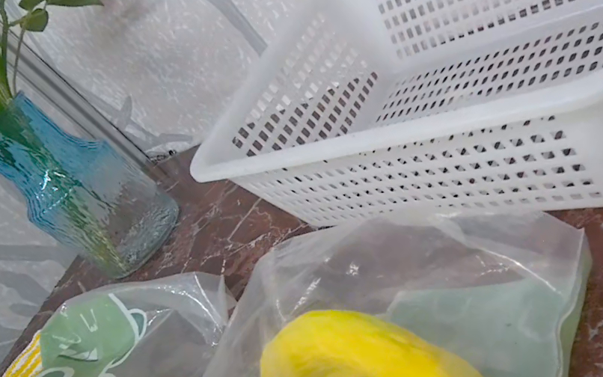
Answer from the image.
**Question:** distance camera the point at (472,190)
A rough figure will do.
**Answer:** I'd estimate 0.29 m.

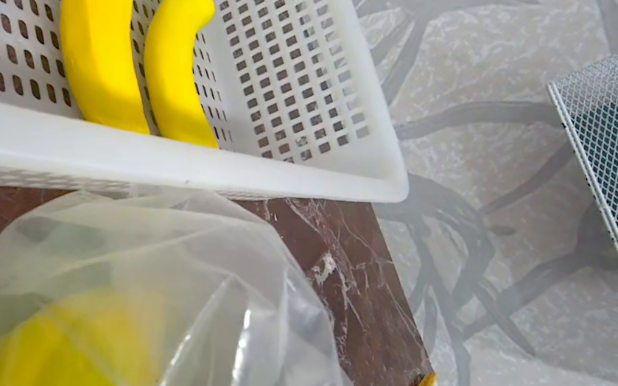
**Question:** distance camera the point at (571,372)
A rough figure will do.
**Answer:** I'd estimate 0.66 m.

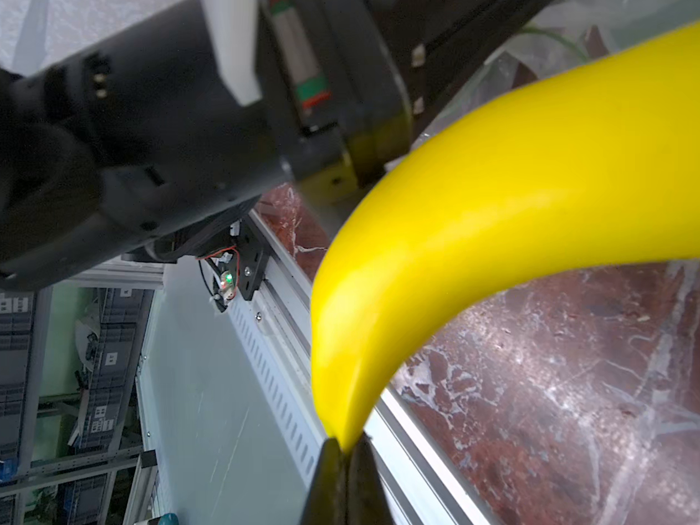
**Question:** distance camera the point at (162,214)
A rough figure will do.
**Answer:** I'd estimate 0.11 m.

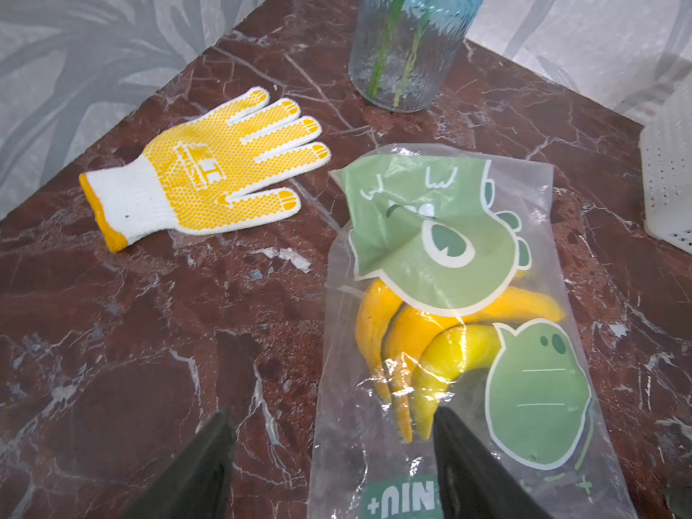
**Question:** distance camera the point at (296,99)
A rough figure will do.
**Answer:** I'd estimate 0.35 m.

